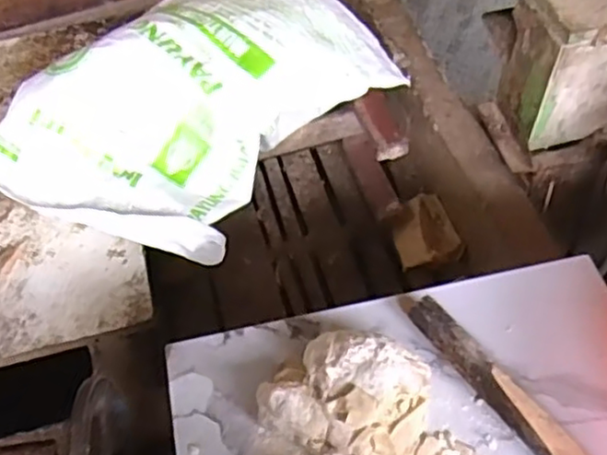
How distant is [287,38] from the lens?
1.091 m

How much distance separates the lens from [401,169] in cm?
137.8

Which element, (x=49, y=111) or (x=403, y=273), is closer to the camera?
(x=49, y=111)

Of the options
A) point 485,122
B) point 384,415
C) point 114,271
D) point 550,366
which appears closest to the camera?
point 384,415

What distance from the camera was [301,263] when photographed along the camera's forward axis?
4.140 feet

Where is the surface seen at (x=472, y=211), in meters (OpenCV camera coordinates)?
(0.288, -0.027, 1.188)

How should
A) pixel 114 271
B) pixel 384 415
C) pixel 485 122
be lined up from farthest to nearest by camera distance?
pixel 485 122 > pixel 114 271 > pixel 384 415

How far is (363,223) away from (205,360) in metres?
0.618

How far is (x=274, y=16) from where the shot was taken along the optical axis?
1118 mm

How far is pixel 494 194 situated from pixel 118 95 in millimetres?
638

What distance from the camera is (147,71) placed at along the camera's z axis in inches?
42.35

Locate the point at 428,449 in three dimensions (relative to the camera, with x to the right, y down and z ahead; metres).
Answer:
(0.122, 0.217, 0.670)

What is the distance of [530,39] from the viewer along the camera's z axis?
102.6cm

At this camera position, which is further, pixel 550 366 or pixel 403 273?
pixel 403 273

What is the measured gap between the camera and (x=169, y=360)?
2.428 feet

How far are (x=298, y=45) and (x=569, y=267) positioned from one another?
55.5 centimetres

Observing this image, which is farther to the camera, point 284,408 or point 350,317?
point 350,317

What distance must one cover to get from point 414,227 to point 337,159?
0.242m

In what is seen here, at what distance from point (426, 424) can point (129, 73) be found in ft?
2.333

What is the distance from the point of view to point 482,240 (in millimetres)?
1195

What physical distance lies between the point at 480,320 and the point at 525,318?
0.161 ft

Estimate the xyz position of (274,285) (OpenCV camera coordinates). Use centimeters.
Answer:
(-5.2, 10.6, 123.5)

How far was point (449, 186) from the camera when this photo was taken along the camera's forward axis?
1236mm
